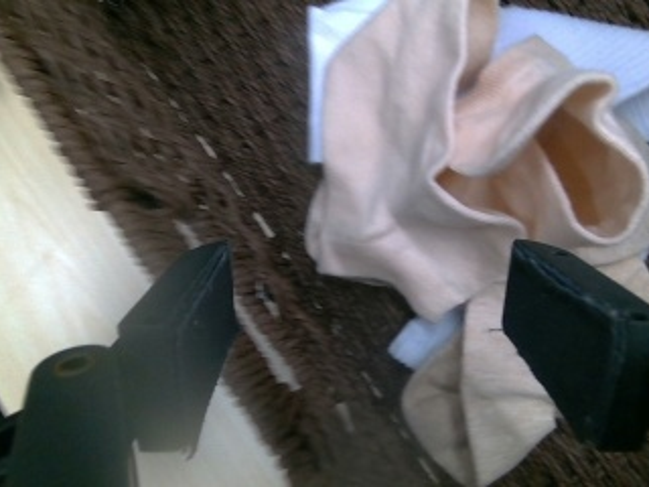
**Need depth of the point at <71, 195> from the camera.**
0.250 m.

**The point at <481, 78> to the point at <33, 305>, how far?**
0.262 m.

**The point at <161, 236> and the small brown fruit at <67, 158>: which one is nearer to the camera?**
Not in this picture.

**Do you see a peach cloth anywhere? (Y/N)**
Y.

